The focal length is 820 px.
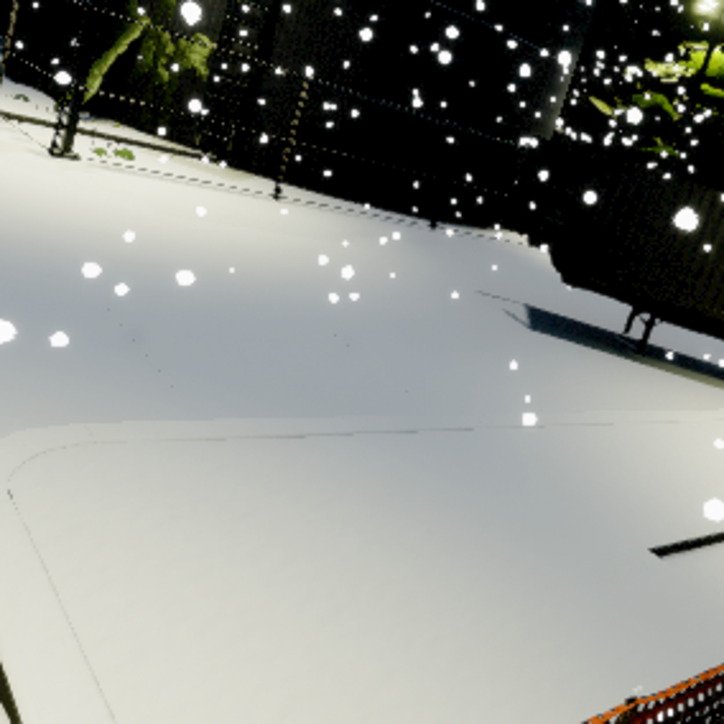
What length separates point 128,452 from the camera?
7.18 m

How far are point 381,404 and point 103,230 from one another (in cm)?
642

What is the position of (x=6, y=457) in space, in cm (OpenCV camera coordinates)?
(-246, 65, 665)

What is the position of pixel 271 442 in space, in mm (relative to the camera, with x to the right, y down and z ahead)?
(-760, 714, 7955)

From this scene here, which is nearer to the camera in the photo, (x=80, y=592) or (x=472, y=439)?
(x=80, y=592)

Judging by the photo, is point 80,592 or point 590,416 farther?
point 590,416

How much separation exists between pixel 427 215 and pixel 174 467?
18.9m

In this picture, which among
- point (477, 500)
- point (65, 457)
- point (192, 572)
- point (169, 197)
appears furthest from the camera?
point (169, 197)

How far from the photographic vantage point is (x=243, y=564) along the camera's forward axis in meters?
6.08

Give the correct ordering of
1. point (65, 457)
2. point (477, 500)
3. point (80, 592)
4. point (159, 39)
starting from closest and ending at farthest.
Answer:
1. point (80, 592)
2. point (65, 457)
3. point (477, 500)
4. point (159, 39)

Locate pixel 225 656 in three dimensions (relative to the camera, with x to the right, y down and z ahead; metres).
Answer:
(-0.73, 1.69, 5.21)

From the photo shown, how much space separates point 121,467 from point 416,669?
2860mm

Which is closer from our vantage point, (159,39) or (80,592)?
(80,592)

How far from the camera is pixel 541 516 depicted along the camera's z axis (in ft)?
25.7

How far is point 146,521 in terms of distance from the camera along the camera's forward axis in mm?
6324

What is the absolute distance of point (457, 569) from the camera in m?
6.62

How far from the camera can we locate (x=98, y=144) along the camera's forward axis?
68.3 ft

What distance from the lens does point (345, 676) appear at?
17.2ft

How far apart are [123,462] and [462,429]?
378cm

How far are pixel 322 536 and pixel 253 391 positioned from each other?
3279 millimetres

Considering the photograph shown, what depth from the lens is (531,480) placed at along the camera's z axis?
8.55 meters

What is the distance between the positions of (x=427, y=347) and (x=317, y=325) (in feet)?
5.67

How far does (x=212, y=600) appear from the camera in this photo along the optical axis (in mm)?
5670
